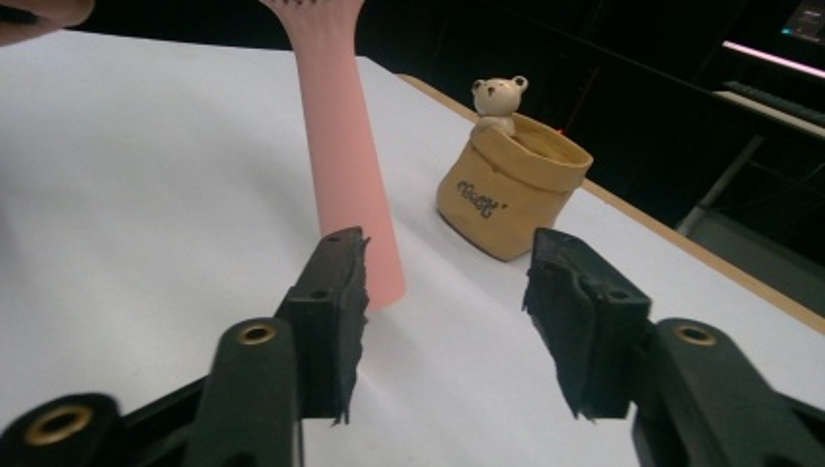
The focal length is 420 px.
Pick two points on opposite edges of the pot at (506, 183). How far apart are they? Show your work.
Real size ≈ 9.8 cm
Opposite edges: (459, 234), (535, 122)
Size in pixels = √((535 - 459)² + (234 - 122)²) = 135 px
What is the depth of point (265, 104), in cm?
37.8
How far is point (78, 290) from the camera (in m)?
0.173
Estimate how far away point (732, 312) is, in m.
0.323
